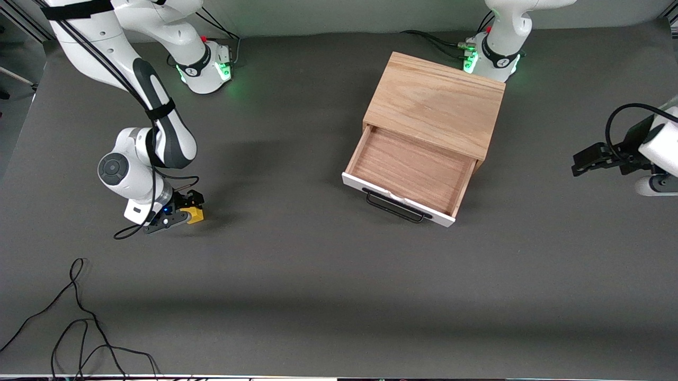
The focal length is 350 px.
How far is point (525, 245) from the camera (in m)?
1.02
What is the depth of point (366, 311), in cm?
98.4
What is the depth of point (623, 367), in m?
0.90
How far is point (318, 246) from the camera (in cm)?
105.4
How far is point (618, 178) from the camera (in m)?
1.08
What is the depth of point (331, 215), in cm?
108.8
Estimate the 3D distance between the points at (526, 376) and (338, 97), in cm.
101.1
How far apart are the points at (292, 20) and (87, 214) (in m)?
0.97
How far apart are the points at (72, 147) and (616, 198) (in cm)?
180.7
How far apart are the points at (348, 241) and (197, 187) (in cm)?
52.8
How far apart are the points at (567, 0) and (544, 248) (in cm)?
68.1
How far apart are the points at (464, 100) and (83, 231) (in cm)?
123.4
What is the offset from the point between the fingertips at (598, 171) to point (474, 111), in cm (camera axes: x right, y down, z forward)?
-11.4, -18.2, 30.1
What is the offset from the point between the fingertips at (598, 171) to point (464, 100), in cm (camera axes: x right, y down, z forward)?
-13.7, -21.4, 31.5
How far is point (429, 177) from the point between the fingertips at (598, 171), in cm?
40.8
